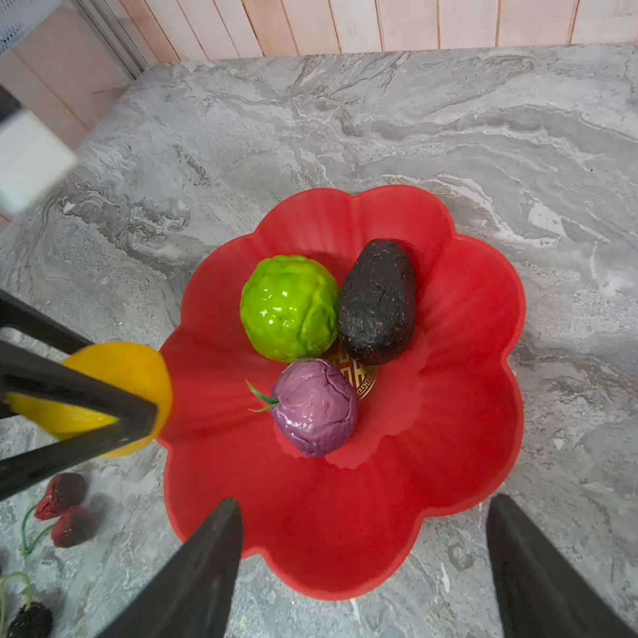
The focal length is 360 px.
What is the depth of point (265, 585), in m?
0.223
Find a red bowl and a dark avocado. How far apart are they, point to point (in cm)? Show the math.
Red bowl: pixel (337, 512), depth ~ 21.0 cm
Dark avocado: pixel (379, 286), depth ~ 23.0 cm
Difference across the image ~ 12.8 cm
Depth difference = 23.0 - 21.0 = 2.0 cm
Distance = sqrt(difference across the image**2 + depth difference**2) = sqrt(12.8**2 + 2.0**2) = 13.0 cm
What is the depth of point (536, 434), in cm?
22.0
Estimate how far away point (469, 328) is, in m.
0.238
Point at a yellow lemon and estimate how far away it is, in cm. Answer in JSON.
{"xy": [127, 366], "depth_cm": 17.6}
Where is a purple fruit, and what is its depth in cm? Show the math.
Location: (312, 402)
Edge pixels: (287, 367), (342, 444)
Size in the image = sqrt((342 - 287)**2 + (444 - 367)**2) = 95 px
Actual size ~ 5.5 cm
Distance = focal length * actual size / size in the image = 360 * 5.5 / 95 = 20.8 cm
